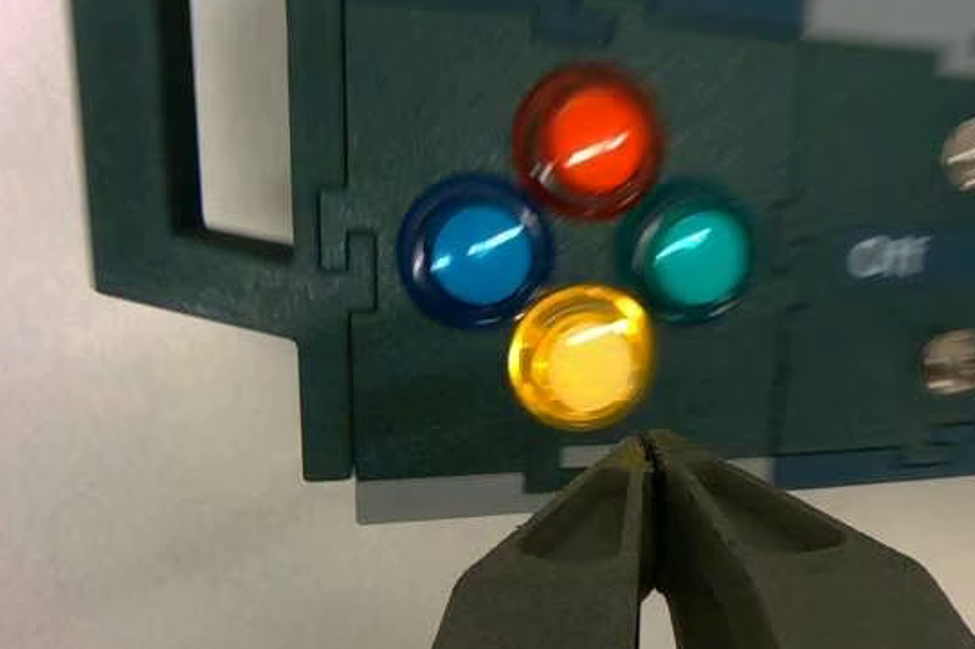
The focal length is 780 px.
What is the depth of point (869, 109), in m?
0.184
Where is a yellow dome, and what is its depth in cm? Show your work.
Pixel: (584, 354)
Endpoints: (507, 356), (655, 356)
Size in the image = 655 - 507 = 148 px
True size ≈ 3.3 cm
Depth = focal length × true size / size in the image = 780 × 3.3 / 148 = 17.4 cm
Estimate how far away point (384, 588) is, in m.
0.269
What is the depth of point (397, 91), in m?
0.155
